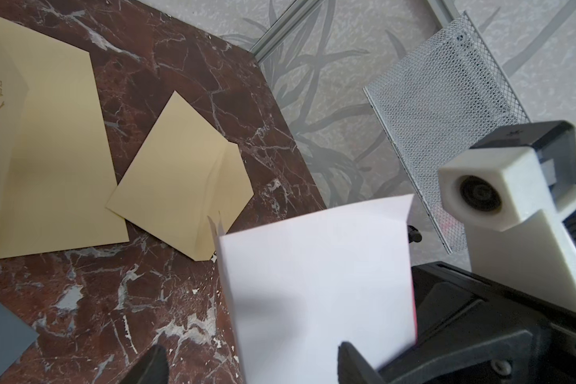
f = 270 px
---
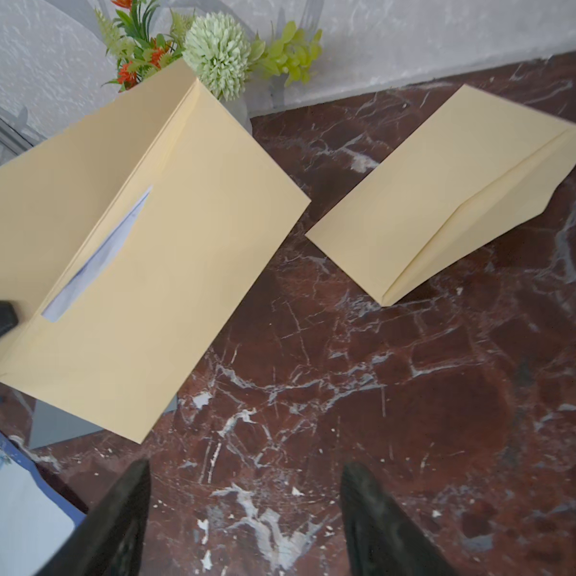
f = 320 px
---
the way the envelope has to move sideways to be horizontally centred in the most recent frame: left.
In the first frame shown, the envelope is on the left.
